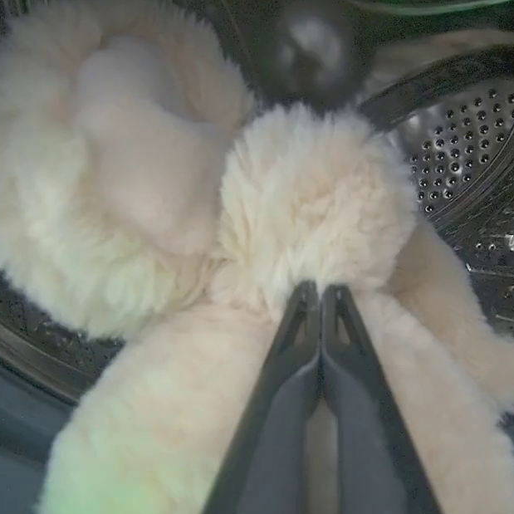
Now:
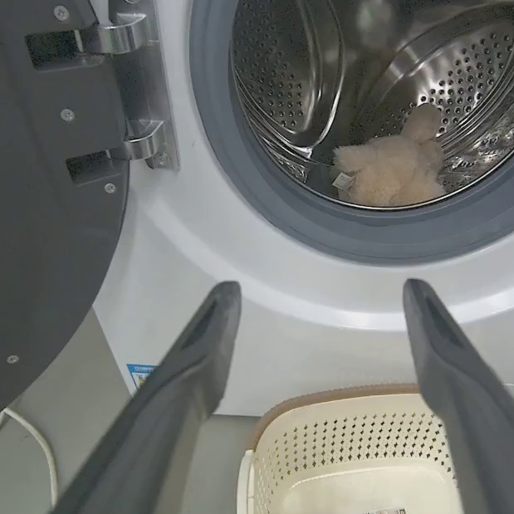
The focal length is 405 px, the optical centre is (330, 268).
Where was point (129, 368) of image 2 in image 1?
out of view
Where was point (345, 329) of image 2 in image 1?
out of view
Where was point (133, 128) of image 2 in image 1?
out of view
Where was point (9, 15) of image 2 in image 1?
out of view
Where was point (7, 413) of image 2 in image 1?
out of view
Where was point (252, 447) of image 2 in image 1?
out of view
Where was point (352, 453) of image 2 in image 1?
out of view
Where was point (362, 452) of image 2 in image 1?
out of view
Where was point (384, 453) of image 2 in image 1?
out of view
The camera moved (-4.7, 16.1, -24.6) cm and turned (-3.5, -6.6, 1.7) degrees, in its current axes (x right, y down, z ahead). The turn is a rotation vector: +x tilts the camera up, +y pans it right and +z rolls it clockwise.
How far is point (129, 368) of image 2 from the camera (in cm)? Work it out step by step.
Same point in image 1: out of view, so can't triangulate
Depth: about 51.4 cm
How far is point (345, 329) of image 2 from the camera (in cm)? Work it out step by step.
Same point in image 1: out of view, so can't triangulate
Depth: about 45.7 cm
